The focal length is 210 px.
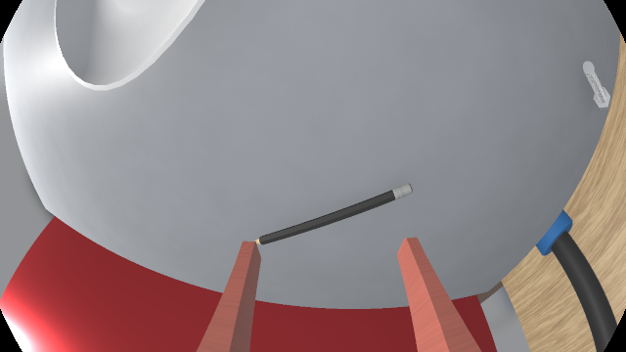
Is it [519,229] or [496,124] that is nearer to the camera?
[496,124]

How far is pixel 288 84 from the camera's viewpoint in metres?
0.101

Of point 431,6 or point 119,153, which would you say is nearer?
point 431,6

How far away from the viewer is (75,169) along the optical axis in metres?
0.130

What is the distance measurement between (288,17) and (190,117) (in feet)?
0.261

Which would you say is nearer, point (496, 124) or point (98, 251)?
point (496, 124)

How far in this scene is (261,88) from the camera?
0.102 metres

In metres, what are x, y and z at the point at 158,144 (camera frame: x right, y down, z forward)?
(-0.107, -0.022, 0.118)

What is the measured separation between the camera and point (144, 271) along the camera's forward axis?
248 millimetres

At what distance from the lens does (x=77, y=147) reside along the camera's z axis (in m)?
0.115

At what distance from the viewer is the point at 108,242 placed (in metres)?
0.201

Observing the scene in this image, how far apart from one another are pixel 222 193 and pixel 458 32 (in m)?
0.182

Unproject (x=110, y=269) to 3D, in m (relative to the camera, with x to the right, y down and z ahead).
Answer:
(-0.352, 0.162, 0.219)

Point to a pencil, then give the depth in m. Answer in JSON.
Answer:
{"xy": [337, 215], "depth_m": 0.142}

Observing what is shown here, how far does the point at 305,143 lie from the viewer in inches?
4.70

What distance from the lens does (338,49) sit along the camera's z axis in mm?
91

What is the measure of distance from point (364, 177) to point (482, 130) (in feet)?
0.302

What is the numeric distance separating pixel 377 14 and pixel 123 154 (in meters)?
0.199
